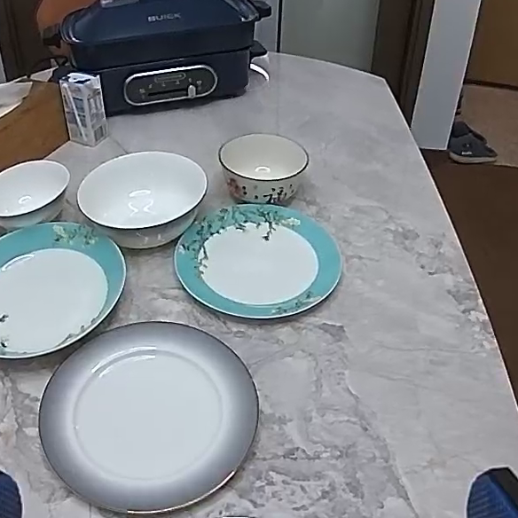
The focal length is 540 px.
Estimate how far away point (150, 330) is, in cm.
54.5
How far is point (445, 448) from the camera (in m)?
0.480
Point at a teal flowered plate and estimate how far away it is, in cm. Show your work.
Position in the image: (247, 260)
Edges: (175, 261), (341, 261)
Apparent size = 341 - 175 = 166 px
Physical size ≈ 18.9 cm
Distance from the camera = focal length · physical size / apparent size = 540 · 18.9 / 166 = 61.5 cm
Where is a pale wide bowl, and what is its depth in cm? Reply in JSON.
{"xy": [144, 196], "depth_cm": 68.9}
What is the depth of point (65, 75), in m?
0.804
